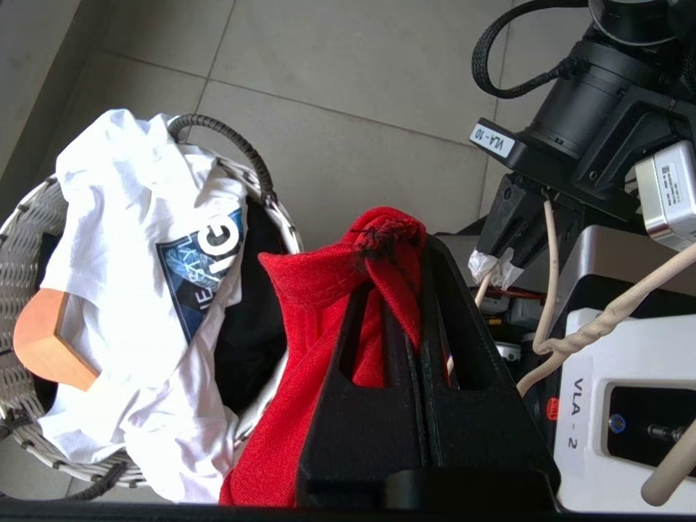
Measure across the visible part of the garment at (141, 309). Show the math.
True size ~ 37.7 cm
Edge pixels: (134, 460), (151, 120)
Size in the image = sqrt((151 - 134)**2 + (460 - 120)**2) = 340 px
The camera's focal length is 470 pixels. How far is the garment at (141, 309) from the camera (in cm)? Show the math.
Depth = focal length * true size / size in the image = 470 * 37.7 / 340 = 52.1 cm
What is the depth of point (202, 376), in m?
0.515
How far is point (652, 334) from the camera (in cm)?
33.4
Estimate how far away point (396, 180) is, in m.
0.955
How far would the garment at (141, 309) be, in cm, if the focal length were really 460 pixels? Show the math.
Depth = focal length * true size / size in the image = 460 * 37.7 / 340 = 51.0 cm
